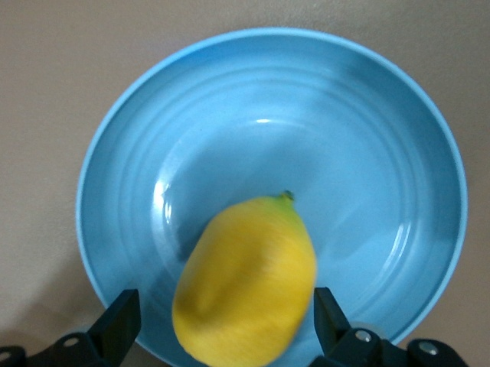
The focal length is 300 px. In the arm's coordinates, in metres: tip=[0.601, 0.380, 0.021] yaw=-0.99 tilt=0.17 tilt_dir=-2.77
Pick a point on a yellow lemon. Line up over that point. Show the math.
Yellow lemon: pixel (245, 284)
Spot straight below the gripper: (227, 292)
Gap right in the image: about 0.011 m
Gap up in the image: about 0.024 m
Image right, in the arm's axes = (cos(yaw), sin(yaw)) = (cos(-0.99), sin(-0.99)) = (0.549, -0.836)
Image up, in the arm's axes = (-sin(yaw), cos(yaw)) = (0.836, 0.549)
Move = gap right * image right + gap up * image up = 0.011 * (0.549, -0.836) + 0.024 * (0.836, 0.549) = (0.026, 0.004) m
New position = tip + move = (0.601, 0.380) + (0.026, 0.004) = (0.627, 0.384) m
Length of the move = sqrt(0.026^2 + 0.004^2) = 0.026 m
Already lined up (within 0.02 m)? 0.026 >= 0.02, so no
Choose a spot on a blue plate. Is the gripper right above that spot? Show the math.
Blue plate: pixel (360, 176)
Spot straight below the gripper: (227, 292)
Gap right in the image: about 0.075 m
Gap up in the image: about 0.061 m
Image right, in the arm's axes = (cos(yaw), sin(yaw)) = (cos(-0.99), sin(-0.99)) = (0.549, -0.836)
Image up, in the arm's axes = (-sin(yaw), cos(yaw)) = (0.836, 0.549)
Move = gap right * image right + gap up * image up = 0.075 * (0.549, -0.836) + 0.061 * (0.836, 0.549) = (0.092, -0.029) m
New position = tip + move = (0.601, 0.380) + (0.092, -0.029) = (0.693, 0.351) m
Length of the move = sqrt(0.092^2 + (-0.029)^2) = 0.096 m
Lined up (within 0.02 m)? 0.096 >= 0.02, so no
